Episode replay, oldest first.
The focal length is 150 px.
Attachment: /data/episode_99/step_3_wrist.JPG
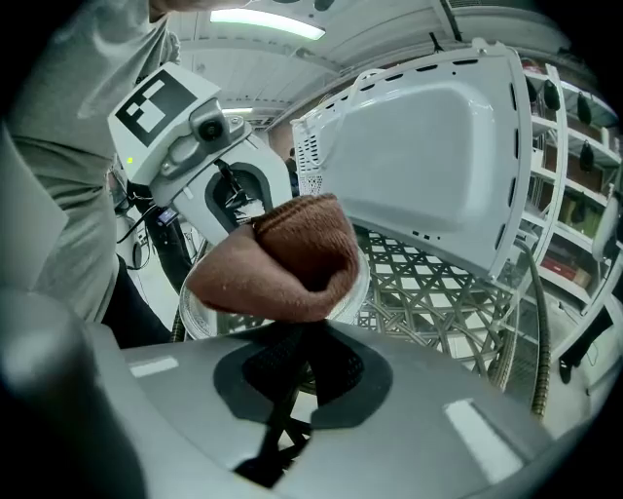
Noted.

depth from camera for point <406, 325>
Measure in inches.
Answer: Looking through the camera, point <406, 325> is about 4.7 inches away.
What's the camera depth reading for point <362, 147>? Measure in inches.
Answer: From where the picture was taken, point <362, 147> is about 6.9 inches away.
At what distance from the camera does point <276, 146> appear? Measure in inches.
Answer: The z-distance from the camera to point <276, 146> is 158.6 inches.
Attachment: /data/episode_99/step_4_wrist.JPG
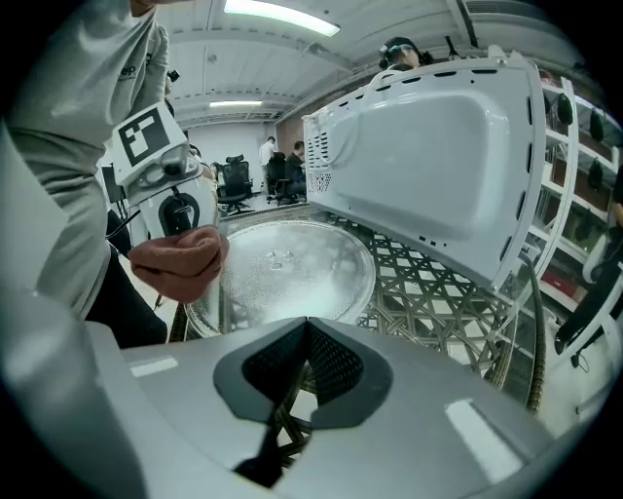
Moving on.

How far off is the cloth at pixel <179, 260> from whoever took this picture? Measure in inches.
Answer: The estimated depth of the cloth at pixel <179, 260> from the camera is 4.0 inches.
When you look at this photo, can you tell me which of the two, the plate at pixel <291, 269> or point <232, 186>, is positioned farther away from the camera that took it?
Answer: Ranking the plate at pixel <291, 269> and point <232, 186> by depth, the farther comes out as point <232, 186>.
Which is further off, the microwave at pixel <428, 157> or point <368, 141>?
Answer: Between point <368, 141> and the microwave at pixel <428, 157>, the one that lies farther from the camera is point <368, 141>.
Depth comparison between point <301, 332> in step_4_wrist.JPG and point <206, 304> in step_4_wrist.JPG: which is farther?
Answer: Measured from the camera, the farther of point <301, 332> in step_4_wrist.JPG and point <206, 304> in step_4_wrist.JPG is point <206, 304> in step_4_wrist.JPG.
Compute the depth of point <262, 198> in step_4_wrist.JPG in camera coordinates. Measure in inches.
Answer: From the lens, point <262, 198> in step_4_wrist.JPG is about 140.2 inches away.
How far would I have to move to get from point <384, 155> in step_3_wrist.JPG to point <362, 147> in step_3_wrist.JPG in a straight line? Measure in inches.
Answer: The distance separating point <384, 155> in step_3_wrist.JPG and point <362, 147> in step_3_wrist.JPG is roughly 1.5 inches.
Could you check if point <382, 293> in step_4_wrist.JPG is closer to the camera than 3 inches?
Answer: no
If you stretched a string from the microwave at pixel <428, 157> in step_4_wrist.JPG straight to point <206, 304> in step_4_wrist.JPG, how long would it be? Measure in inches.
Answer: Straight-line distance, the microwave at pixel <428, 157> in step_4_wrist.JPG to point <206, 304> in step_4_wrist.JPG: 11.8 inches.
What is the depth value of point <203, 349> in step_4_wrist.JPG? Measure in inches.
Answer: The estimated depth of point <203, 349> in step_4_wrist.JPG from the camera is 2.0 inches.
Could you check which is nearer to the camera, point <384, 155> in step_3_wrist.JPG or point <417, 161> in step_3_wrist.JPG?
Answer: The nearer to the camera, of point <384, 155> in step_3_wrist.JPG and point <417, 161> in step_3_wrist.JPG, is point <417, 161> in step_3_wrist.JPG.
